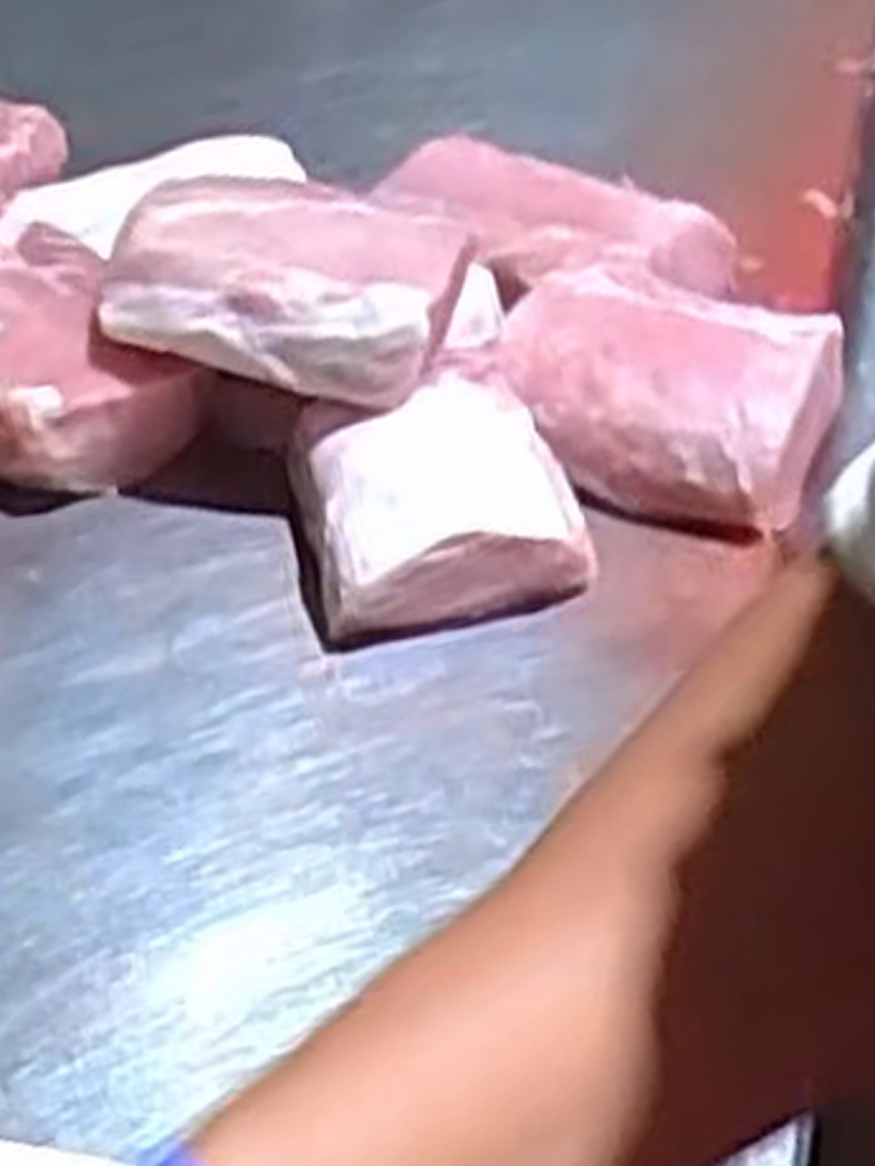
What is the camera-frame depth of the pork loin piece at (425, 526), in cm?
89.4
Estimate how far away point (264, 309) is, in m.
0.889
